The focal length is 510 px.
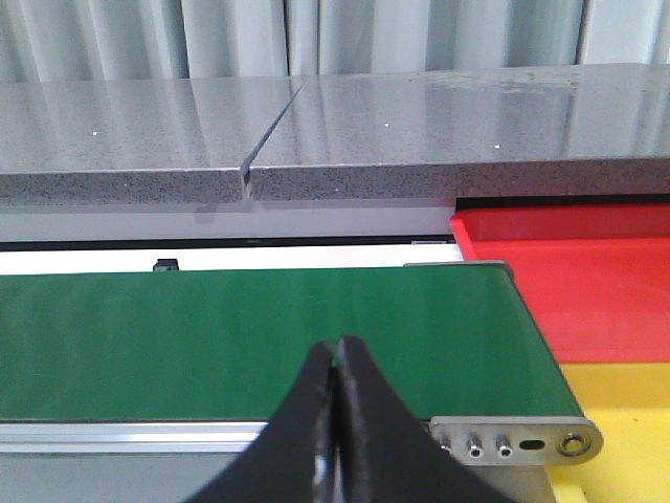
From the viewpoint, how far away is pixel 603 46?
1043mm

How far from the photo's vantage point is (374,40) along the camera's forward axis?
3.616 feet

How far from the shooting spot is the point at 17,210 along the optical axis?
0.57m

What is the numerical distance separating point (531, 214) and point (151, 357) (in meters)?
0.40

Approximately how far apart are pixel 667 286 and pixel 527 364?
0.892ft

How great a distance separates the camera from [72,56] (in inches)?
46.07

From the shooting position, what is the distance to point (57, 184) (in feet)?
1.78

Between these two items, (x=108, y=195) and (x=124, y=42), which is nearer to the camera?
(x=108, y=195)

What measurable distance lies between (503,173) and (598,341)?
0.18 meters

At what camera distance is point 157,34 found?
108.6 centimetres

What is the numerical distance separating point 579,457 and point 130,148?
1.790 ft

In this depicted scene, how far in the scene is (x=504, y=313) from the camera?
326mm

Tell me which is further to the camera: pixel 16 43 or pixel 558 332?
pixel 16 43

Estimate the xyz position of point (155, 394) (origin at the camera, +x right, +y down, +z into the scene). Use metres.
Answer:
(-0.094, 0.082, 0.276)

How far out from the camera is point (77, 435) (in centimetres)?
26.2

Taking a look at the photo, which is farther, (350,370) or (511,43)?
(511,43)

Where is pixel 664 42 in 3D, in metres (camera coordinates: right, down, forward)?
(0.660, -0.391, 1.029)
